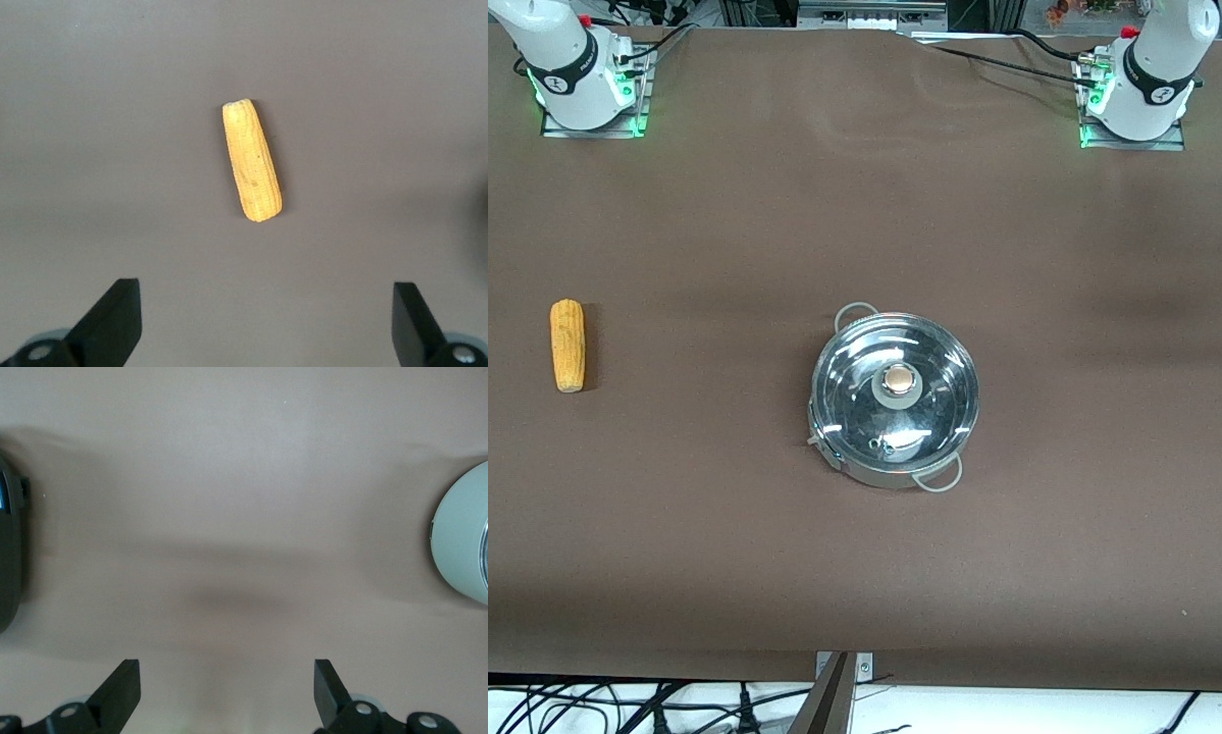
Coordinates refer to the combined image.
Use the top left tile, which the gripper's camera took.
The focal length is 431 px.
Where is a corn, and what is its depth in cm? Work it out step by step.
Position in the image: (253, 160)
Edges: (236, 101), (266, 219)
Span in pixels = sqrt((266 - 236)^2 + (219 - 101)^2) = 122 px
Real span ≈ 15.2 cm
Depth = focal length * real span / span in pixels = 431 * 15.2 / 122 = 53.7 cm
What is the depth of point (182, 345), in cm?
62.9
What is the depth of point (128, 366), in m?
0.638
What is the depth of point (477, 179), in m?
0.570
